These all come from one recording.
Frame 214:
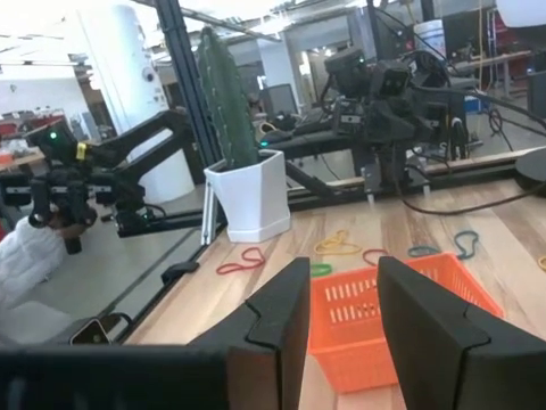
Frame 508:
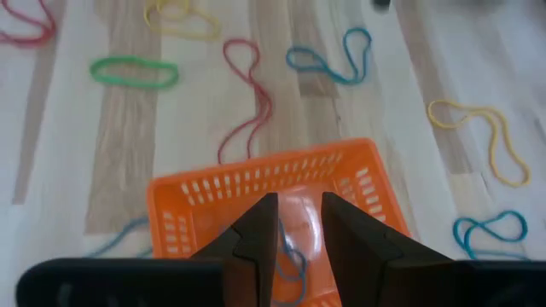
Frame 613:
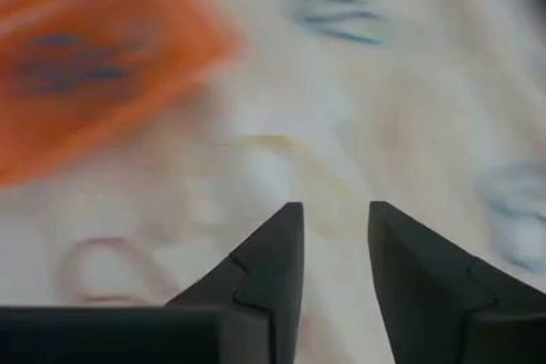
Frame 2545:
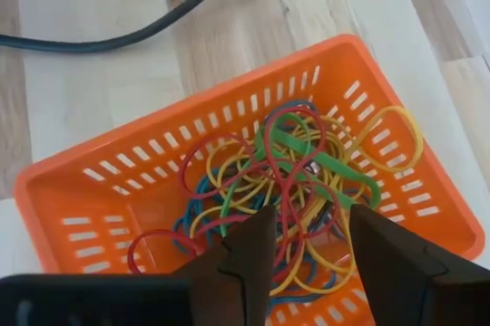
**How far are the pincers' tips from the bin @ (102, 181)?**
3.8 inches

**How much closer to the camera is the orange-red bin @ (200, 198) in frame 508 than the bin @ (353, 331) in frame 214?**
6.9 inches

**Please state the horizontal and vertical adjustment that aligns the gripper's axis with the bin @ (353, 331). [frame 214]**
1.3 inches right, then 7.7 inches down

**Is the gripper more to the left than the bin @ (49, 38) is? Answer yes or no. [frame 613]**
no

